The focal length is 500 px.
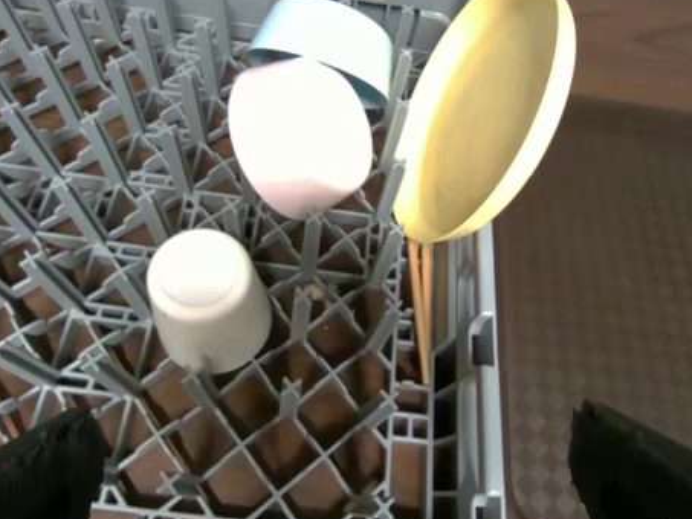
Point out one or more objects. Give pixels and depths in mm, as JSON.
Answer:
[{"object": "plate", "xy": [489, 109], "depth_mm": 341}]

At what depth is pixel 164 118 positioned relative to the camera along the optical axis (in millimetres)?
428

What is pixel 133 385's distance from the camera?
319 mm

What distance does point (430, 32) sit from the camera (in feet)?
1.563

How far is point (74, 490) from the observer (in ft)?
0.299

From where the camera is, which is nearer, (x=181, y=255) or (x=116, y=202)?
(x=181, y=255)

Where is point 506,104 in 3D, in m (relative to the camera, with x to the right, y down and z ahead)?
(0.103, -0.100, 0.321)

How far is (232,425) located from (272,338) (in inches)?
2.60

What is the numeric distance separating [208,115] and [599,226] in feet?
1.192

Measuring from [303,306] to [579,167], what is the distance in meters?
0.322

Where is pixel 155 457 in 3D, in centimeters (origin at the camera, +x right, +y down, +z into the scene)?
(-12.6, 13.0, 32.2)

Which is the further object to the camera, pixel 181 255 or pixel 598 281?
pixel 598 281

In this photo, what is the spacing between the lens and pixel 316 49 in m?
0.336

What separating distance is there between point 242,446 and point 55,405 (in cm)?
12.9

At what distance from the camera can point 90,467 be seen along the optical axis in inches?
3.93

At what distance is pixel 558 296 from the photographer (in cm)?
41.2

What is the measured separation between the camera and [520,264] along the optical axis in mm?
421
